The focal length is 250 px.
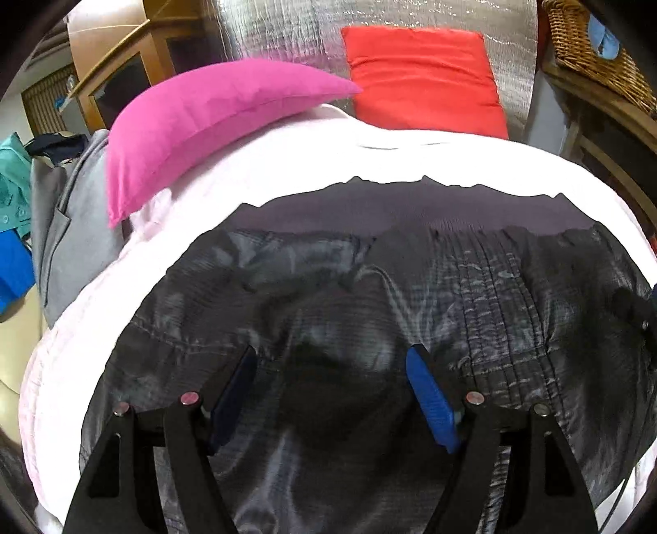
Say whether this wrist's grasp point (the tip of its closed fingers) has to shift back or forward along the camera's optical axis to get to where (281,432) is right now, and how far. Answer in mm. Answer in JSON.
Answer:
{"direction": "back", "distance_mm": 35}

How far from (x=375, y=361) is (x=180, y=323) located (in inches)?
4.85

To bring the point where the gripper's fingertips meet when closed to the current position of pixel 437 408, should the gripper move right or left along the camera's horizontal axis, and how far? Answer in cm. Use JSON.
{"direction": "right", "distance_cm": 3.7}

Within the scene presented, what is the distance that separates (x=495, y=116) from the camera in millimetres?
416

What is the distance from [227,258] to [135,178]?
19.7 centimetres

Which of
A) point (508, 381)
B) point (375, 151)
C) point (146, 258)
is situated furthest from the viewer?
point (375, 151)

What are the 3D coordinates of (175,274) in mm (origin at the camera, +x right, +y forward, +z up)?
(-121, 173, 5)

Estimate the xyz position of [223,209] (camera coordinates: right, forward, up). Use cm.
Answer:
(-15.8, 34.5, 10.7)

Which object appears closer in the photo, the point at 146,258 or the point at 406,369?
the point at 406,369

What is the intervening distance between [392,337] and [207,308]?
11.8 cm

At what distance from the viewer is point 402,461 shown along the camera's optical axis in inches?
3.20

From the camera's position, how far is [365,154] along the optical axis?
36.3cm

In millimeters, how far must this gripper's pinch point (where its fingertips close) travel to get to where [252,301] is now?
57

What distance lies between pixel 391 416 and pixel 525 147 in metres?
0.600

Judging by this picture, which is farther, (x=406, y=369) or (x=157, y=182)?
(x=157, y=182)

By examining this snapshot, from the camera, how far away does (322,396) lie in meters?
0.105

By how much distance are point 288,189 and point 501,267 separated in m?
0.288

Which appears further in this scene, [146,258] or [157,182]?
[146,258]

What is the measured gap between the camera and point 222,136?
274 millimetres

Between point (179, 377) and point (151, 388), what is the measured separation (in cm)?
2.4

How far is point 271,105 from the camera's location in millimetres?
268

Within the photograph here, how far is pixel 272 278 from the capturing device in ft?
0.567

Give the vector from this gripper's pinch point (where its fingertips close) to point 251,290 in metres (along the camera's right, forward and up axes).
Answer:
(-0.052, 0.034, 0.028)

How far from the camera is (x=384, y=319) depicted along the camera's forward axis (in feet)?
0.411

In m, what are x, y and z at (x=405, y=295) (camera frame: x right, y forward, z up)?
(0.042, 0.133, -0.008)

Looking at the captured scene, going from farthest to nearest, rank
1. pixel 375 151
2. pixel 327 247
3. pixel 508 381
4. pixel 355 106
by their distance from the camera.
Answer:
pixel 355 106
pixel 375 151
pixel 327 247
pixel 508 381

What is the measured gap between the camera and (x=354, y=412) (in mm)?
100
